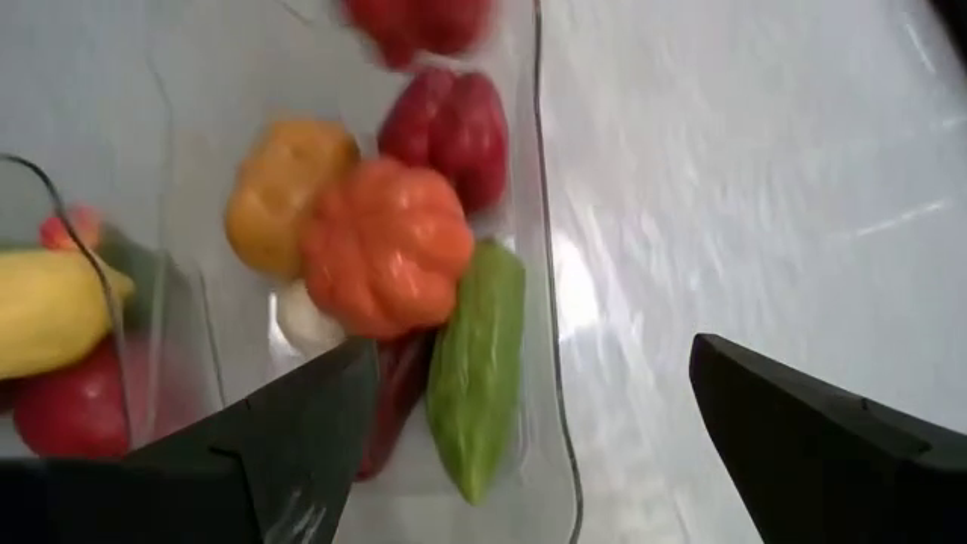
Q1. For a two-finger grasp, how wide is the long green pod? (in millimetres) Number only.
A1. 46

Q2. how far apart the long green pod seen at column 476, row 364 and the dark red pepper seen at column 447, row 132
(in millimetres) Number only.
A2. 117

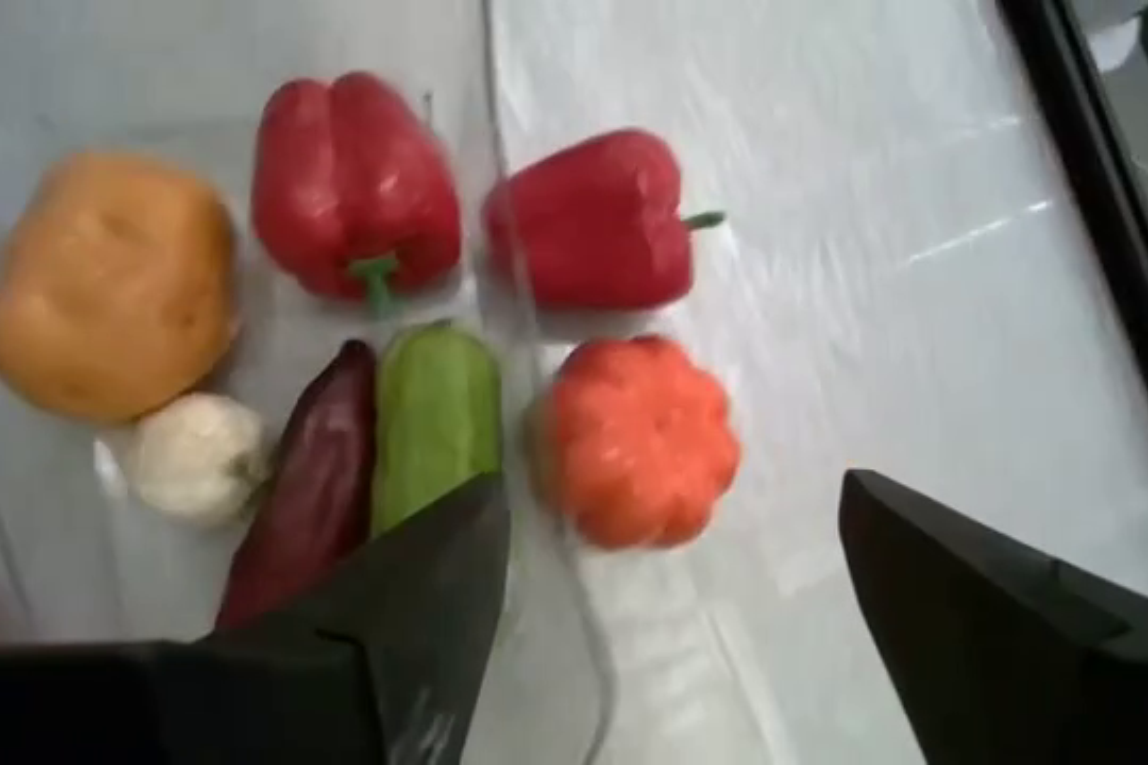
Q3. how far apart the orange fruit seen at column 113, row 281 and the white garlic seen at column 192, row 455
(in millimetres) Number only.
A3. 59

